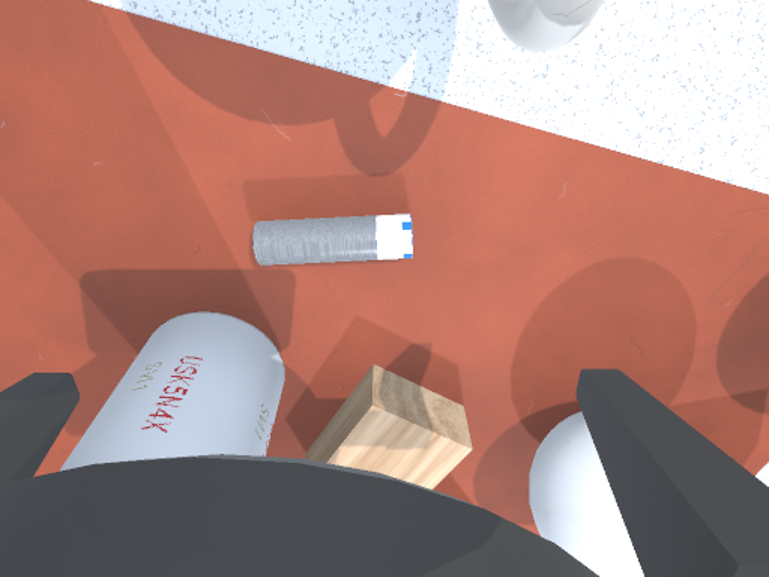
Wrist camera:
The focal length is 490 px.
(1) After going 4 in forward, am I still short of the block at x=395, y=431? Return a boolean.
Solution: False
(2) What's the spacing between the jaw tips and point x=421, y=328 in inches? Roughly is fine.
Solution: ~3 in
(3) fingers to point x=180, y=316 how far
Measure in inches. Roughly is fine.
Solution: ~4 in
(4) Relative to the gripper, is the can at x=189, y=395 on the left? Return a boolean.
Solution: True
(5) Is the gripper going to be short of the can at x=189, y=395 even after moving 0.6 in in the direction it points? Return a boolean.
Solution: True
